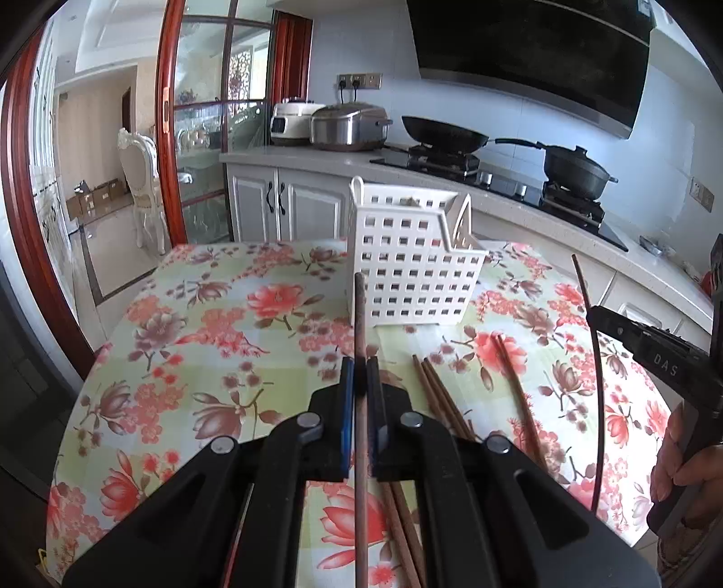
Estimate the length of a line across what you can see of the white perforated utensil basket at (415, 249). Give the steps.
Actual span ≈ 16.2 cm
Edges: (414, 323), (420, 188)
Apparent span = √((420 - 414)² + (323 - 188)²) = 135 px
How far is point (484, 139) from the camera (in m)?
0.734
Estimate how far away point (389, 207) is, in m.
0.239
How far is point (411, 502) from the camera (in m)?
0.170
